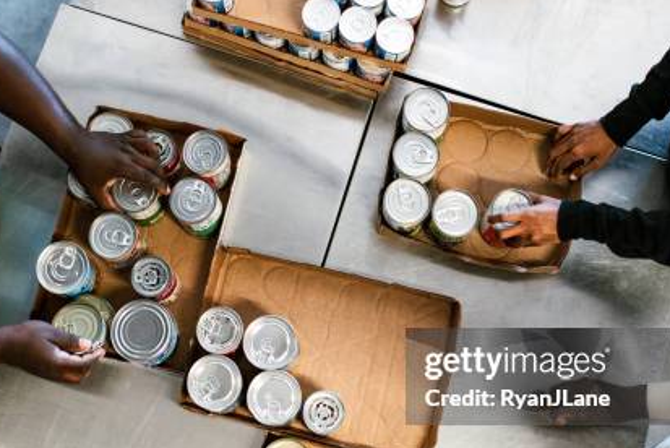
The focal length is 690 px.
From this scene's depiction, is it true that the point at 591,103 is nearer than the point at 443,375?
No

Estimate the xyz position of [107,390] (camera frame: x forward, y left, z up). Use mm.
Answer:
(1376, 461, -337)

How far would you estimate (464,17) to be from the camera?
5.53ft

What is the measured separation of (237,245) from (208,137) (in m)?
0.24

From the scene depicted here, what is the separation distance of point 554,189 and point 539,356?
14.7 inches

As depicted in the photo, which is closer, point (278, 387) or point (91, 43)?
point (278, 387)

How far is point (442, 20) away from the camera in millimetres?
1681

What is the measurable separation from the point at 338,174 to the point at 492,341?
1.61 feet

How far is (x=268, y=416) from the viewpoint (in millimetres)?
1261

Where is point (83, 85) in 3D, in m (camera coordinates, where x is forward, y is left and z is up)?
(1.55, 0.56, 0.31)

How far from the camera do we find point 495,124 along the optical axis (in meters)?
1.58

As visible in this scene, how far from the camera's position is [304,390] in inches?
53.8

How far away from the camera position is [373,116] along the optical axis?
1.59m

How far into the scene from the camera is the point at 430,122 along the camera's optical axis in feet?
4.83

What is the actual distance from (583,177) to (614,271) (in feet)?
0.72

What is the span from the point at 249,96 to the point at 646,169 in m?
0.92

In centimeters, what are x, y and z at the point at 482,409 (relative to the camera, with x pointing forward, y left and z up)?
(144, -31, -39)

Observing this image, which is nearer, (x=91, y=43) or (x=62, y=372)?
(x=62, y=372)

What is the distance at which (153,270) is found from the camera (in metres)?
1.35

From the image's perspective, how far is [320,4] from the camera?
1.42m

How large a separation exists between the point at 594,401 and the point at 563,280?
27 cm
